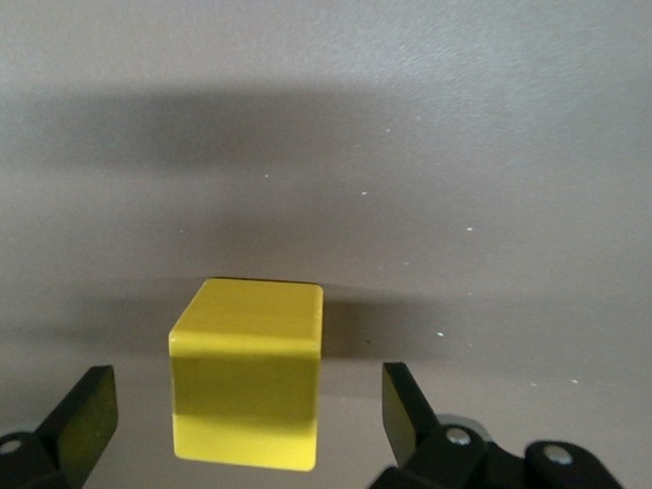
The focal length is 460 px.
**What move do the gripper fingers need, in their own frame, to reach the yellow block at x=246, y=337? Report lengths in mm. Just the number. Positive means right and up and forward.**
(0, 18, -8)

